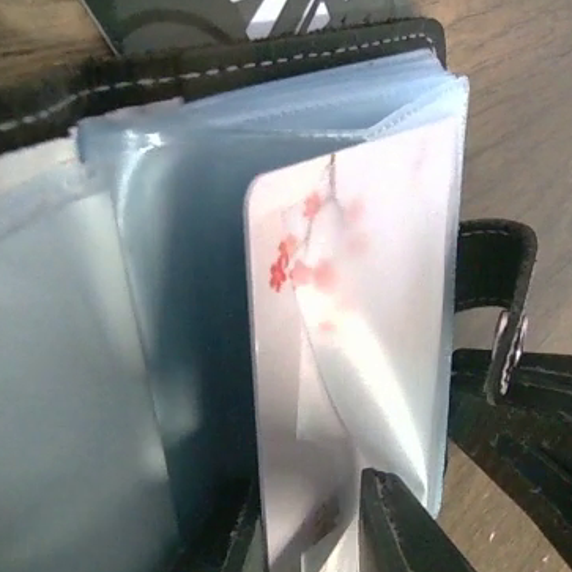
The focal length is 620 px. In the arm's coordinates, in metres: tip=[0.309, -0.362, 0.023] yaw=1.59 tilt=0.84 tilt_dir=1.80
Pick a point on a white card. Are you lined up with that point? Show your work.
White card: at (344, 314)
Going straight down, the gripper lands at: (316, 510)
Error right in the image ≈ 0.005 m
Error up in the image ≈ 0.032 m
Image right, in the arm's axes = (cos(yaw), sin(yaw)) = (cos(1.59), sin(1.59)) = (-0.019, 1.000)
Image up, in the arm's axes = (-sin(yaw), cos(yaw)) = (-1.000, -0.019)
Move = error right × image right + error up × image up = 0.005 × (-0.019, 1.000) + 0.032 × (-1.000, -0.019) = (-0.032, 0.004) m
Target = tip + move = (0.309, -0.362) + (-0.032, 0.004) = (0.277, -0.358) m
Length of the move = √((-0.032)² + 0.004²) = 0.032 m
Lined up (within 0.02 m)? 0.032 ≥ 0.02, so no
